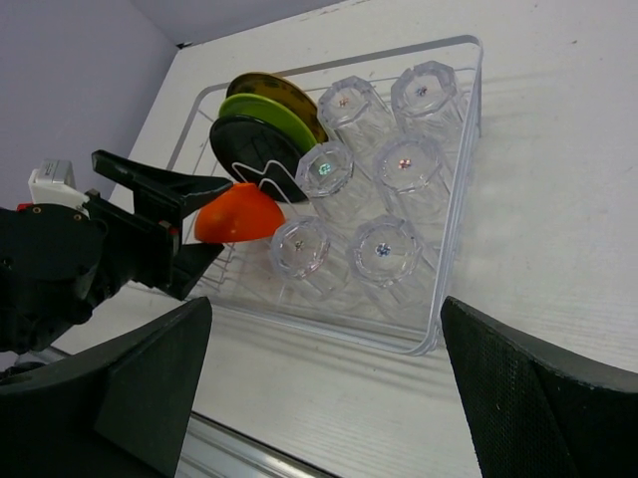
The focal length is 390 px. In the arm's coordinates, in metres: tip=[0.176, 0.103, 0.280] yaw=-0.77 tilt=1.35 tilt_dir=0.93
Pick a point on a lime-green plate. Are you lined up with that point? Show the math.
Lime-green plate: at (257, 107)
Going straight down, the gripper lands at: (467, 372)
Error right in the image ≈ -0.163 m
Error up in the image ≈ 0.288 m
Image right, in the arm's axes = (cos(yaw), sin(yaw)) = (cos(-0.77), sin(-0.77)) = (0.718, -0.696)
Image up, in the arm's axes = (-sin(yaw), cos(yaw)) = (0.696, 0.718)
Move = error right · image right + error up · image up = -0.163 · (0.718, -0.696) + 0.288 · (0.696, 0.718) = (0.083, 0.320) m
Target = tip + move = (0.176, 0.103) + (0.083, 0.320) = (0.259, 0.423) m
Distance to move = √(0.083² + 0.320²) = 0.331 m
Lined up (within 0.02 m)? 0.331 ≥ 0.02, so no
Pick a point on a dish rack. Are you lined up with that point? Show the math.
Dish rack: at (240, 283)
Going straight down, the gripper lands at: (467, 372)
Error right in the image ≈ -0.281 m
Error up in the image ≈ 0.134 m
Image right, in the arm's axes = (cos(yaw), sin(yaw)) = (cos(-0.77), sin(-0.77)) = (0.718, -0.696)
Image up, in the arm's axes = (-sin(yaw), cos(yaw)) = (0.696, 0.718)
Move = error right · image right + error up · image up = -0.281 · (0.718, -0.696) + 0.134 · (0.696, 0.718) = (-0.108, 0.292) m
Target = tip + move = (0.176, 0.103) + (-0.108, 0.292) = (0.068, 0.395) m
Distance to move = √((-0.108)² + 0.292²) = 0.311 m
Lined up (within 0.02 m)? 0.311 ≥ 0.02, so no
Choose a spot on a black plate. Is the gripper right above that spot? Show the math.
Black plate: at (242, 139)
Going straight down, the gripper lands at: (467, 372)
Error right in the image ≈ -0.201 m
Error up in the image ≈ 0.270 m
Image right, in the arm's axes = (cos(yaw), sin(yaw)) = (cos(-0.77), sin(-0.77)) = (0.718, -0.696)
Image up, in the arm's axes = (-sin(yaw), cos(yaw)) = (0.696, 0.718)
Move = error right · image right + error up · image up = -0.201 · (0.718, -0.696) + 0.270 · (0.696, 0.718) = (0.044, 0.334) m
Target = tip + move = (0.176, 0.103) + (0.044, 0.334) = (0.220, 0.437) m
Distance to move = √(0.044² + 0.334²) = 0.337 m
Lined up (within 0.02 m)? 0.337 ≥ 0.02, so no
